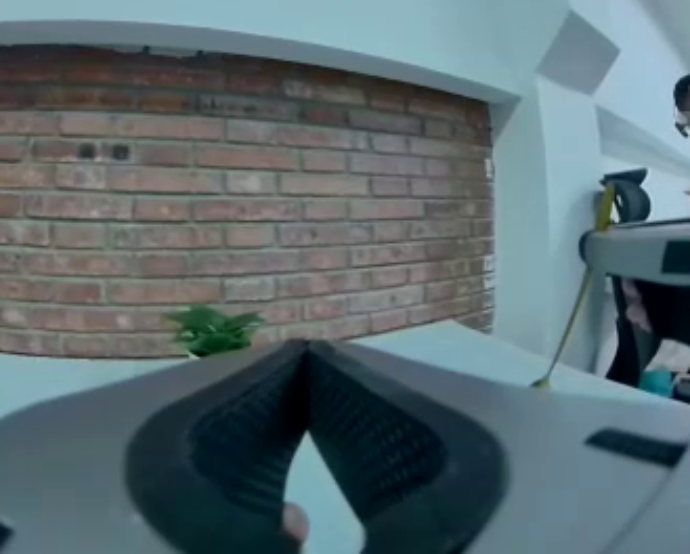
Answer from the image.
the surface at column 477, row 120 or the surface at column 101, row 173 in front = the surface at column 101, row 173
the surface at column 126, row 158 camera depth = 20 inches
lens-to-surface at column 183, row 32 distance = 16 inches
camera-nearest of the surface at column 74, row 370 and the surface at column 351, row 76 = the surface at column 74, row 370
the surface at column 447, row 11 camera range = 25 inches
